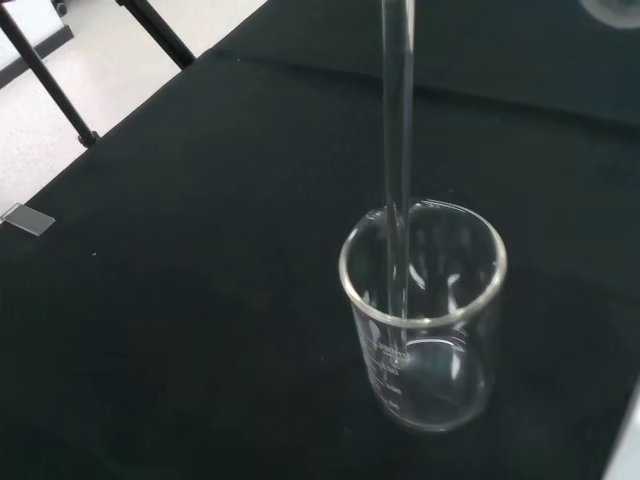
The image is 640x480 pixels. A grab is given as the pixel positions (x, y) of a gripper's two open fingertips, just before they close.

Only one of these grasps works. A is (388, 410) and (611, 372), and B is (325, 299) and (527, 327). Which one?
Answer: B

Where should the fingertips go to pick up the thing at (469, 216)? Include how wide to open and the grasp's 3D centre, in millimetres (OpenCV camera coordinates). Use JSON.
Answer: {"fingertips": [[327, 306], [529, 291]], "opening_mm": 89, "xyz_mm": [45, 26, 272]}

